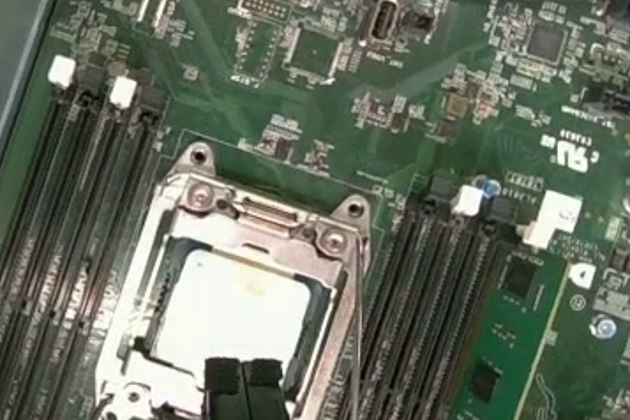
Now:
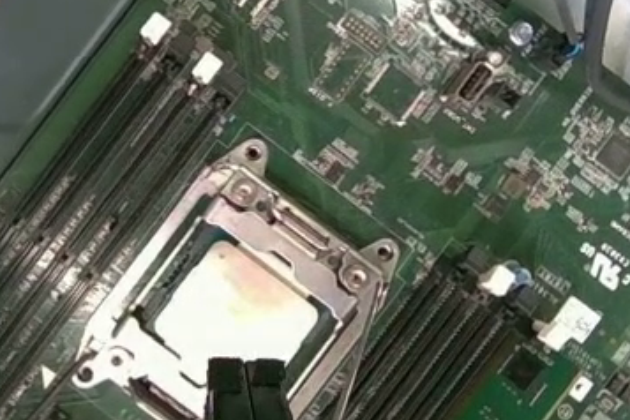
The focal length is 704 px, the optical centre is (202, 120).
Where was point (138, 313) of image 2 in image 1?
[139, 344]
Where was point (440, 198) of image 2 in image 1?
[391, 139]
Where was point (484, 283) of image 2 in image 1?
[455, 207]
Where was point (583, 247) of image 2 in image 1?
[543, 141]
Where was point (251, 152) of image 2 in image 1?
[197, 156]
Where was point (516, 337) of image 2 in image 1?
[505, 248]
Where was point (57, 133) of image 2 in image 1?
[7, 199]
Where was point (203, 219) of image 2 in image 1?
[171, 235]
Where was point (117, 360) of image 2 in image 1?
[134, 396]
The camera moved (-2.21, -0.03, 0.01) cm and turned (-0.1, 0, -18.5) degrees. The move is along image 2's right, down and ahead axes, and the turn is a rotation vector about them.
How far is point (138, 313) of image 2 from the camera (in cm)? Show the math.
Match in image 1: (139, 344)
Lens distortion: small
Corrected for the turn = (139, 344) rotated by (0.1, 0, 18.5) degrees = (71, 311)
Parallax in x = 71 - 138 = -67 px
Pixels from centre = 71 - 202 = -131 px
Depth = (focal length * move right - pixels from centre * move ahead) / parallax = (704 * (-2.21) - (-131) * 0.01) / (-67) = (-1555.84 - (-1.31)) / (-67) = -1554.53 / (-67) = 23.2 cm
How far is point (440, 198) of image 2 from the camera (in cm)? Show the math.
Match in image 1: (391, 139)
Lens distortion: small
Corrected for the turn = (391, 139) rotated by (0.1, 0, 18.5) degrees = (375, 197)
Parallax in x = 375 - 440 = -65 px
Pixels from centre = 375 - 202 = 173 px
Depth = (focal length * move right - pixels from centre * move ahead) / parallax = (704 * (-2.21) - 173 * 0.01) / (-65) = (-1555.84 - 1.73) / (-65) = -1557.57 / (-65) = 24.0 cm
